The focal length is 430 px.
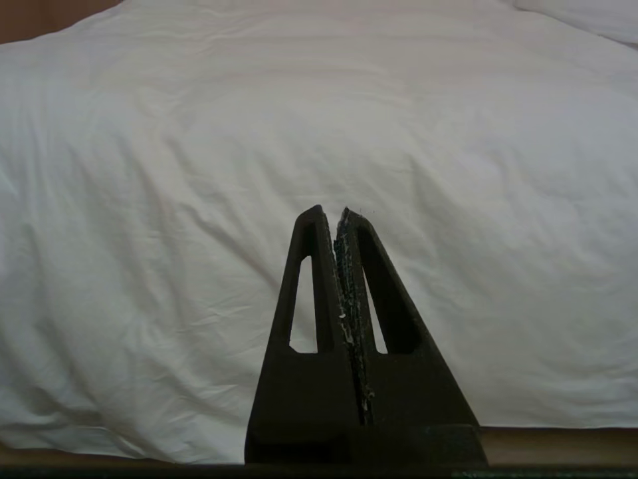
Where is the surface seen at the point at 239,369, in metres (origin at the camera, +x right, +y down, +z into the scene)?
(-0.096, 0.155, 0.510)

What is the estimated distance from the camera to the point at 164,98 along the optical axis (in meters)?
0.54

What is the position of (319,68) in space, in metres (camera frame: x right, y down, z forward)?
(-0.001, -0.255, 0.646)

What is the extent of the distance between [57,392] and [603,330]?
691mm

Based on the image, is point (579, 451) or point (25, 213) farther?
point (579, 451)

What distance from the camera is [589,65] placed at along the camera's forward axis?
709 millimetres

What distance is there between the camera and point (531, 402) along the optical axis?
0.59 meters

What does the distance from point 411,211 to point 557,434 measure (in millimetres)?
601

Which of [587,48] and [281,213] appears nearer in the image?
[281,213]

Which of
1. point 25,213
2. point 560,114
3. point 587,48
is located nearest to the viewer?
point 25,213

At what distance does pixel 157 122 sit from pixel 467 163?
1.197ft

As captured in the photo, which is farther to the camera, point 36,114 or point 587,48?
point 587,48

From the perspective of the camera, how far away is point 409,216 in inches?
19.51

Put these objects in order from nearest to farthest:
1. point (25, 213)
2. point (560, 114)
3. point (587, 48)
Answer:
point (25, 213) → point (560, 114) → point (587, 48)

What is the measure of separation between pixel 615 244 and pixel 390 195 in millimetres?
274

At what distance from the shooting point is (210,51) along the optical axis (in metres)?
0.74

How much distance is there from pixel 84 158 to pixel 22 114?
10.5 centimetres

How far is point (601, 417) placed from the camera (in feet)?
2.03

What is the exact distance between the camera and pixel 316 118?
0.51 metres

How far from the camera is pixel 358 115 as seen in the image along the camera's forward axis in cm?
51.6

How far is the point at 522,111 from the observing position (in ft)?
1.77

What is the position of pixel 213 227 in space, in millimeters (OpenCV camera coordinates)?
(-117, -13, 471)

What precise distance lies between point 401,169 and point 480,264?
0.468 ft
